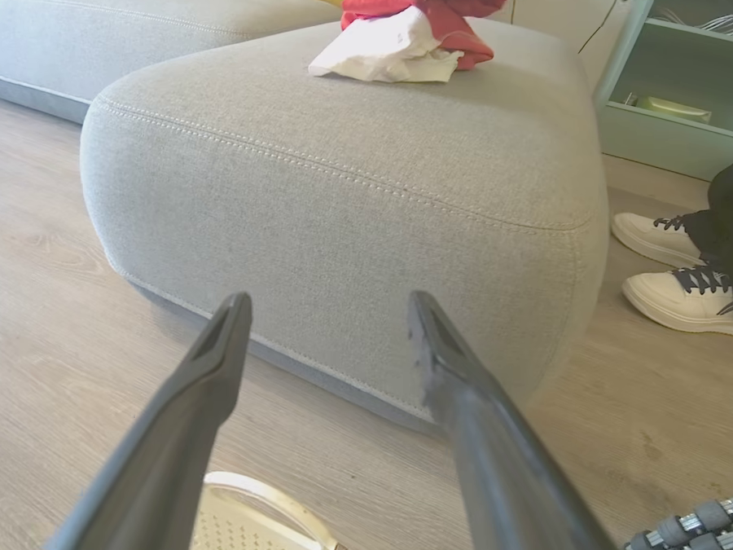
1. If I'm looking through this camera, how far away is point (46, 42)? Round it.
87 cm from the camera.
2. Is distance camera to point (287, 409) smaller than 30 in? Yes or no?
Yes.
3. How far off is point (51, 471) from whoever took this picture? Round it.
Roughly 42 cm.
